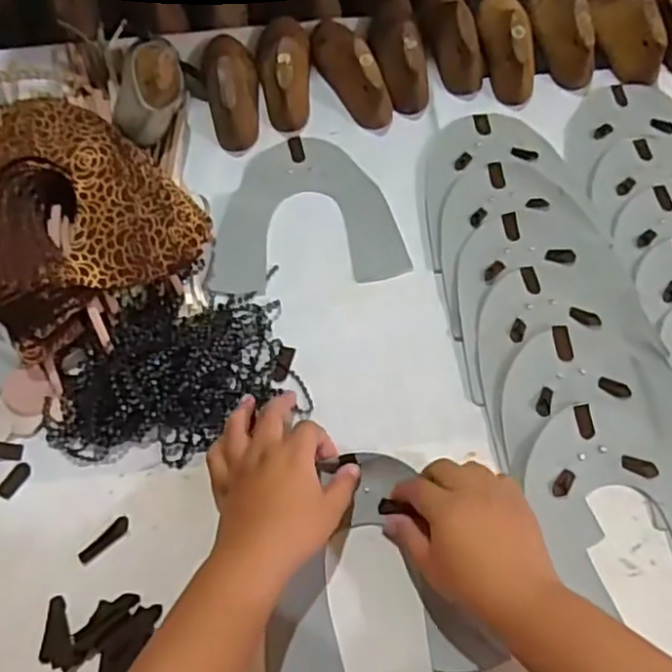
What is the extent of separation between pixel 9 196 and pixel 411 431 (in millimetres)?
350

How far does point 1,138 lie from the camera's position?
51.0cm

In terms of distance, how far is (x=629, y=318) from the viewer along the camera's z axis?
52.6cm

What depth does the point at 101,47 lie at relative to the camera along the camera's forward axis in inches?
26.22

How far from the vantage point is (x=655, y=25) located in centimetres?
61.8

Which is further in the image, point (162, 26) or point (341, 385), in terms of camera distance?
point (162, 26)

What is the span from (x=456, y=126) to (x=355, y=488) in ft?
1.180

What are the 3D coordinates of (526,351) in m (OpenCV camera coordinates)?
(0.150, 0.012, 0.519)

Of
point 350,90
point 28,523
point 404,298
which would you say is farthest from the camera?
point 350,90

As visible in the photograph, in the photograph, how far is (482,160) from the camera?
0.607 metres

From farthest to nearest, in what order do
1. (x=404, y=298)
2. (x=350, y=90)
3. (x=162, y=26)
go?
1. (x=162, y=26)
2. (x=350, y=90)
3. (x=404, y=298)

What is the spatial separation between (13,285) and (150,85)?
20.4 centimetres

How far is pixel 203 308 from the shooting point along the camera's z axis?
534 mm

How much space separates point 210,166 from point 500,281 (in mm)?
281

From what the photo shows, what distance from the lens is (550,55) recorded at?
65.1 cm

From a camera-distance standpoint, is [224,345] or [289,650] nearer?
[289,650]

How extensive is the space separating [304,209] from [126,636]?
1.206 feet

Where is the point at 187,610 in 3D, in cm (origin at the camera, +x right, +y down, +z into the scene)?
(-8.2, 15.2, 36.3)

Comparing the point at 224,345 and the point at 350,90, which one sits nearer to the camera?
the point at 224,345

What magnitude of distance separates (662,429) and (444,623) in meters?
0.216

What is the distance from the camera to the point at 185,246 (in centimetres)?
50.5

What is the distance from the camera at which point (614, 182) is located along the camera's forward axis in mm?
594

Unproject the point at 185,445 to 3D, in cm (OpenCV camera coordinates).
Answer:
(-11.2, 8.2, 49.1)
